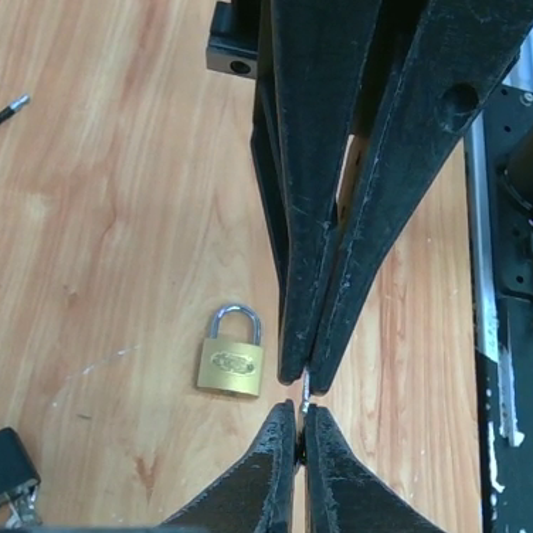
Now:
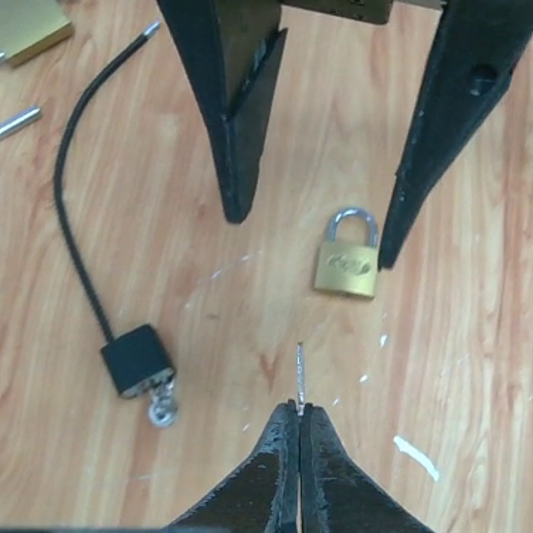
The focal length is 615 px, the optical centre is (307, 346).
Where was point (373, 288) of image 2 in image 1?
[258, 387]
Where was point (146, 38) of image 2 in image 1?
[13, 112]
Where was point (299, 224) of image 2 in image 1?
[180, 318]
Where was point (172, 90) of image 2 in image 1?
[41, 168]
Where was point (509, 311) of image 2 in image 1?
[388, 409]
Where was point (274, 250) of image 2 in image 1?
[152, 344]
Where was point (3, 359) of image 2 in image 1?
out of view
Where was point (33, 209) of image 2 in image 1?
out of view
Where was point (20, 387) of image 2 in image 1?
out of view
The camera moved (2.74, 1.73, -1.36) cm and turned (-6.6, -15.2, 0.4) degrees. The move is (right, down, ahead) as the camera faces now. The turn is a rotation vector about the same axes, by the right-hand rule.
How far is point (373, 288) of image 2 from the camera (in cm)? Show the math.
Match in image 1: (258, 387)
Lens distortion: small
Corrected for the turn = (258, 387) rotated by (6.6, 15.2, -0.4) degrees = (423, 315)
Parallax in x = 423 - 373 = 50 px
Pixels from centre = 423 - 307 = 116 px
Depth = (focal length × move right - pixels from centre × move ahead) / parallax = (615 × 2.74 - 116 × (-1.36)) / 50 = (1685.1 - (-157.76)) / 50 = 1842.86 / 50 = 36.9 cm
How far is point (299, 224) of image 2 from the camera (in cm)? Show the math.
Match in image 1: (180, 318)
Lens distortion: small
Corrected for the turn = (180, 318) rotated by (6.6, 15.2, -0.4) degrees = (344, 247)
Parallax in x = 344 - 299 = 45 px
Pixels from centre = 344 - 307 = 37 px
Depth = (focal length × move right - pixels from centre × move ahead) / parallax = (615 × 2.74 - 37 × (-1.36)) / 45 = (1685.1 - (-50.32)) / 45 = 1735.42 / 45 = 38.6 cm
